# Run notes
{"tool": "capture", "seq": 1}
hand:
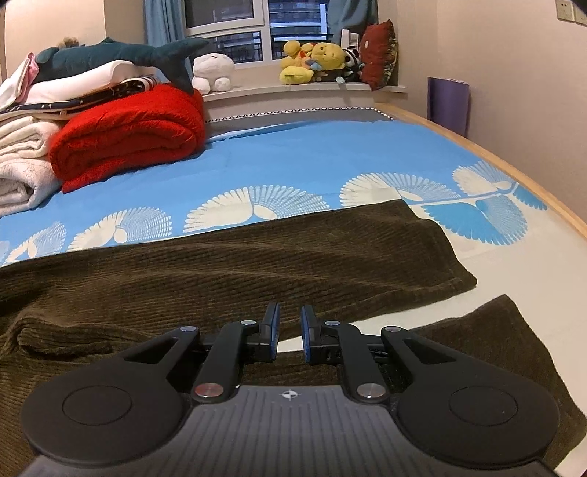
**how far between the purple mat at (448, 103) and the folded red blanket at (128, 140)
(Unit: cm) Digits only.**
128.4

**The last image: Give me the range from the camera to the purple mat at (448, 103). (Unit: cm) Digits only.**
97.8

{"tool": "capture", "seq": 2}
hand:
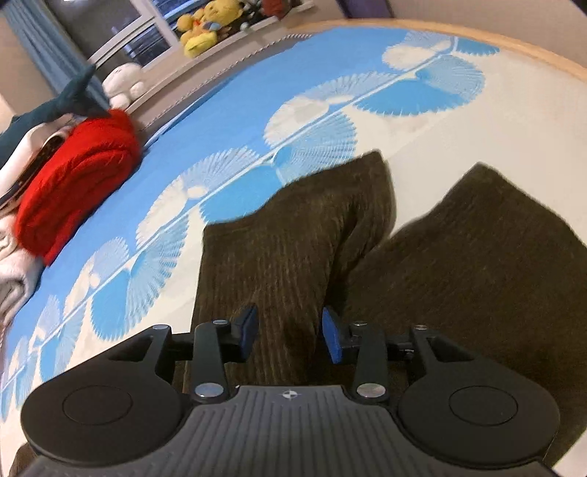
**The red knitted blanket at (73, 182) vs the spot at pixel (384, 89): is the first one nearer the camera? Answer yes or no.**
No

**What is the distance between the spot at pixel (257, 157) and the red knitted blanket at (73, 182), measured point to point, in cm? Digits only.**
64.9

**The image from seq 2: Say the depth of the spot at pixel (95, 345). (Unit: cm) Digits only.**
34.8

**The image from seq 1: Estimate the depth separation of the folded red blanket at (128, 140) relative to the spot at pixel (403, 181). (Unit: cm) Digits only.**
12.6

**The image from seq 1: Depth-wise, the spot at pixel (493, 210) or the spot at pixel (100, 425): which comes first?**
spot at pixel (100, 425)

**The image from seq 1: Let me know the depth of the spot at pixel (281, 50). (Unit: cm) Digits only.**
172.4

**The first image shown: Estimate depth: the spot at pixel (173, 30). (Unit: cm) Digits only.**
130.2

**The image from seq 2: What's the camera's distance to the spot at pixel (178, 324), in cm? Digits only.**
29.3

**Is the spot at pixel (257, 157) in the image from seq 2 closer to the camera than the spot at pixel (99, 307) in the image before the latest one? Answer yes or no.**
No

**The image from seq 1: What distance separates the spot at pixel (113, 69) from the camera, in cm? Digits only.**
62.9

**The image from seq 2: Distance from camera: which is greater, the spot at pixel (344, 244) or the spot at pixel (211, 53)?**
spot at pixel (211, 53)

